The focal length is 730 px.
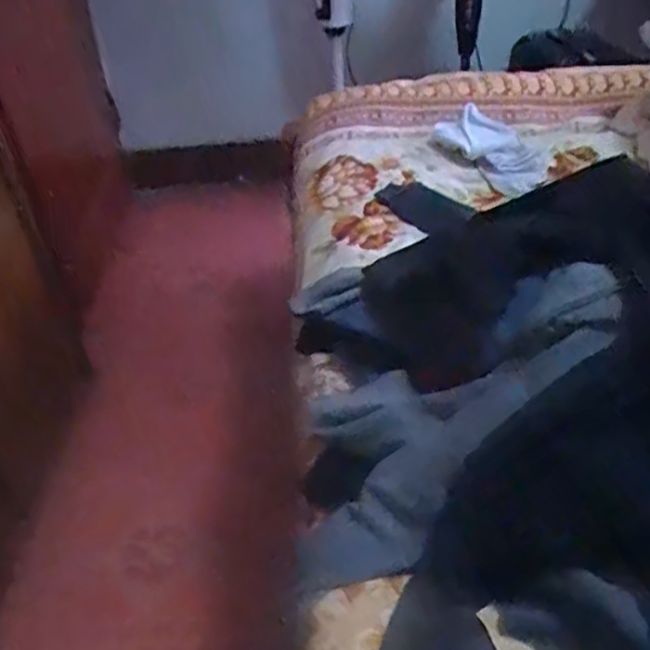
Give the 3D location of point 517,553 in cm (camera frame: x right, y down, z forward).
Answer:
(14.7, 17.4, 55.1)

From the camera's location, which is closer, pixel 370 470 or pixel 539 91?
pixel 370 470

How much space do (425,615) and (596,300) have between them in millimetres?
277

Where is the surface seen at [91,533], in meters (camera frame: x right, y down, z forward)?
(-0.409, 0.365, 1.269)

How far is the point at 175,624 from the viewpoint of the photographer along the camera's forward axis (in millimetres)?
1121

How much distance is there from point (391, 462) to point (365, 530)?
61 millimetres

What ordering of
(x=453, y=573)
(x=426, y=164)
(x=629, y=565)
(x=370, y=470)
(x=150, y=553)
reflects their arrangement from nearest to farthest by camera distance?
(x=629, y=565)
(x=453, y=573)
(x=370, y=470)
(x=426, y=164)
(x=150, y=553)

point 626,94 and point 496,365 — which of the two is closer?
point 496,365

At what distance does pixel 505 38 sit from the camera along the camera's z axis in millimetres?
1869

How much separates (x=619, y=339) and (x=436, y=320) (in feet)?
0.66

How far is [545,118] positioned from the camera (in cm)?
119.6

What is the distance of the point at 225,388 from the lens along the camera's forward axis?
1321 millimetres

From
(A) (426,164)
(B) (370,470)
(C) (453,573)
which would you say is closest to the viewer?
(C) (453,573)

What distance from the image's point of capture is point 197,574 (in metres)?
1.18

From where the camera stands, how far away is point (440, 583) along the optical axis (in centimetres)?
57.5

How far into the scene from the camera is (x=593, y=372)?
54.3 centimetres

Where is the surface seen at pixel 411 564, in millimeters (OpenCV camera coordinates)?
(71, 195, 590)

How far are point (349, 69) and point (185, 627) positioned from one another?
154.2cm

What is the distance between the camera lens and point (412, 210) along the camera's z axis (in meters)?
1.05

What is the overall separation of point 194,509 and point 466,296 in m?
0.78

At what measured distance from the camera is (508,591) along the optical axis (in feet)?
1.81

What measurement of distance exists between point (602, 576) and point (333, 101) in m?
1.00
